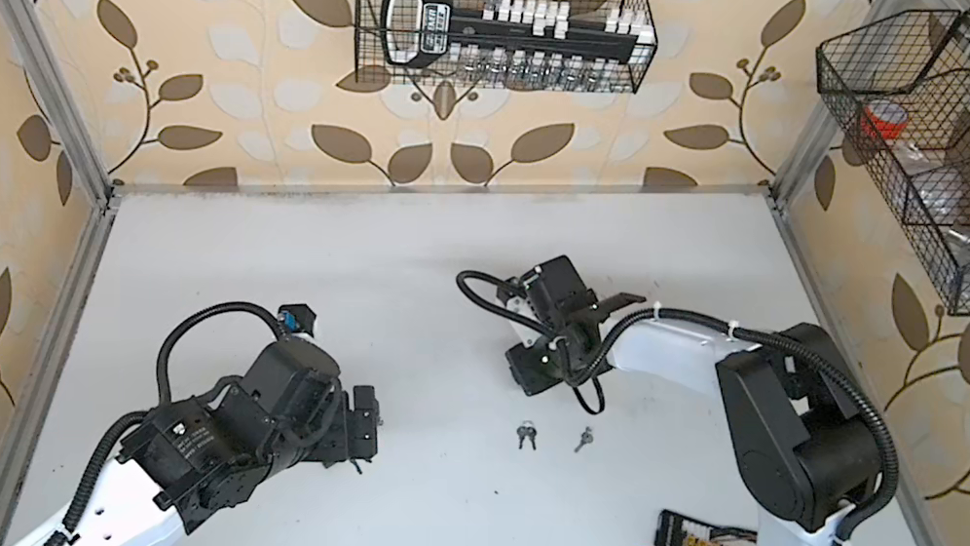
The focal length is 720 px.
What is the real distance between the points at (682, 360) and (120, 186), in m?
1.020
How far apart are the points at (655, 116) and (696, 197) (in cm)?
18.4
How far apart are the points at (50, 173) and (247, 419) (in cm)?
78.6
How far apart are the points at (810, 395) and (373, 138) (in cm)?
78.3
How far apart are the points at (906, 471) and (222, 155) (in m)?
1.111
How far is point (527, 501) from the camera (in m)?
0.913
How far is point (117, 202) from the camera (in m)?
1.246
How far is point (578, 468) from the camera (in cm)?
91.9
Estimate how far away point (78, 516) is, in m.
0.464
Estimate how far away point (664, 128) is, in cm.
116.9
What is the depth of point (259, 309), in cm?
69.1
